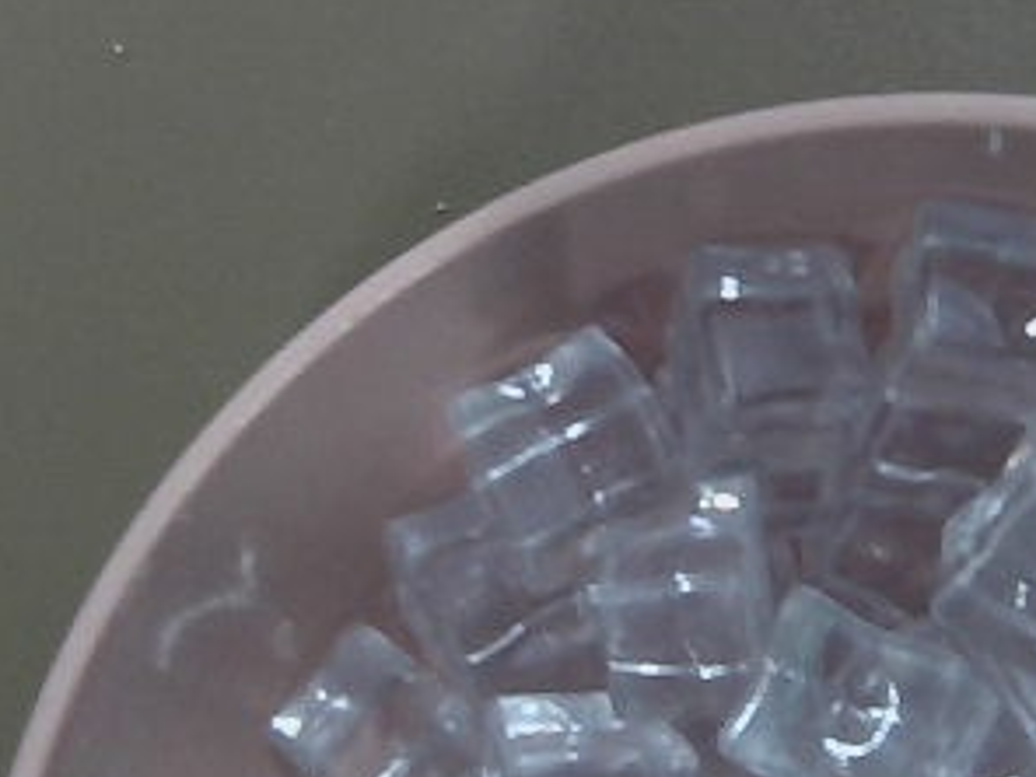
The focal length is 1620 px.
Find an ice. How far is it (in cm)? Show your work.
Position in the image: (862, 715)
Edge pixels: (763, 671), (972, 770)
Span in the image = √((972 - 763)² + (770 - 671)²) = 231 px
Actual span ≈ 2.8 cm
Distance = focal length · actual span / span in the image = 1620 · 2.8 / 231 = 19.6 cm
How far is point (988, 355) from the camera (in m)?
0.190
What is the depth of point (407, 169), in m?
0.282
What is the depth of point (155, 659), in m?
0.183
